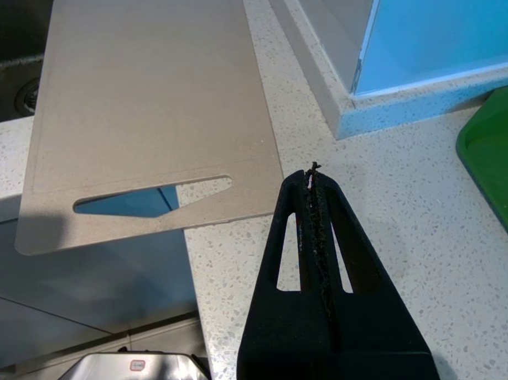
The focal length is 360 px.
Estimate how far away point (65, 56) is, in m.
0.441
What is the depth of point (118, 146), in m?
0.385
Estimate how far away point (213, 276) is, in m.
0.322
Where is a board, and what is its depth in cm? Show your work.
Pixel: (152, 106)
Endpoints: (32, 128), (263, 88)
Apparent size = √((263 − 32)² + (128 − 88)²) = 234 px
True size ≈ 26.0 cm
Distance = focal length × true size ÷ apparent size = 360 × 26.0 ÷ 234 = 40.0 cm
